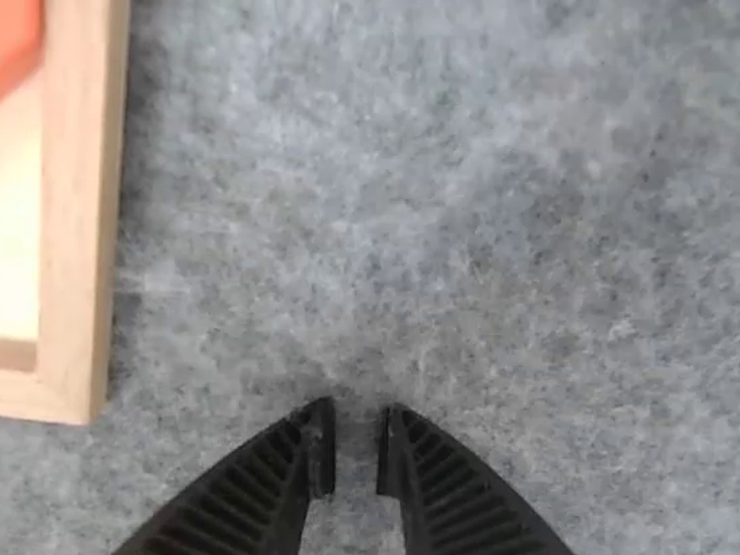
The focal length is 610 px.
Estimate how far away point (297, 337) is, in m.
0.114
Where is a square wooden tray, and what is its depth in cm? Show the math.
Location: (28, 180)
Endpoints: (14, 415), (34, 76)
Span in the image = sqrt((34 - 14)^2 + (415 - 76)^2) = 340 px
Actual span ≈ 5.6 cm
Distance = focal length * actual span / span in the image = 610 * 5.6 / 340 = 10.0 cm
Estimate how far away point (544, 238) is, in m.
0.111
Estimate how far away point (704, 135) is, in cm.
10.7
